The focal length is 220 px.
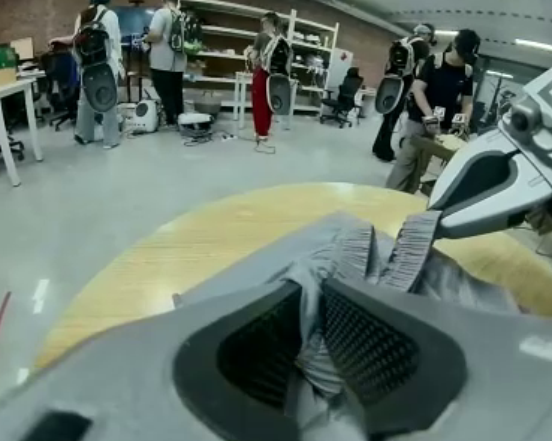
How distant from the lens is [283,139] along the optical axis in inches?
111.04

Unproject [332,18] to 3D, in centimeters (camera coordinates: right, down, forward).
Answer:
(111.6, -425.7, 350.6)

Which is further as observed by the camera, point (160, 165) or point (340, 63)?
point (340, 63)

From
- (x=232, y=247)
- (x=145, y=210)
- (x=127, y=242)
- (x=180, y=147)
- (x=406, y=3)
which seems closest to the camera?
(x=232, y=247)

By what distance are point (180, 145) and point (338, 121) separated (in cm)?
311.3

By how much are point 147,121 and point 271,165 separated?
1666 mm

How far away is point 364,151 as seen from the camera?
9.211 feet

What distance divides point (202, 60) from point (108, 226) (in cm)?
337.5

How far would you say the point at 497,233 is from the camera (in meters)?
0.272

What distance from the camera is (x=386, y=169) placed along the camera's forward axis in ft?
7.813

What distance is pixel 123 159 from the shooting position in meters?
1.904

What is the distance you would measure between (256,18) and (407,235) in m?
4.748

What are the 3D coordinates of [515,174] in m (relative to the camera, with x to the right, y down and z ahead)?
(0.189, -0.027, 0.120)

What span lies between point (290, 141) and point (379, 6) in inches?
171.02

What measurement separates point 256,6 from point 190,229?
482.7 centimetres

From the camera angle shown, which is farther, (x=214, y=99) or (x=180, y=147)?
(x=214, y=99)

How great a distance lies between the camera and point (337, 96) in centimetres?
415.0

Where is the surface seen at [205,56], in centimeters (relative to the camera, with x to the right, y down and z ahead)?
(-129.5, -272.2, 317.3)

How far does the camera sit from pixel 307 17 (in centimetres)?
338.2

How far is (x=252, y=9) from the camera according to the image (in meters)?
2.723

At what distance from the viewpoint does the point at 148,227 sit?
1.291m

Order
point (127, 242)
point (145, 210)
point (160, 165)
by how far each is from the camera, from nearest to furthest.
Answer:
point (127, 242) < point (145, 210) < point (160, 165)

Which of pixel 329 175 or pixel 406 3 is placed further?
pixel 406 3
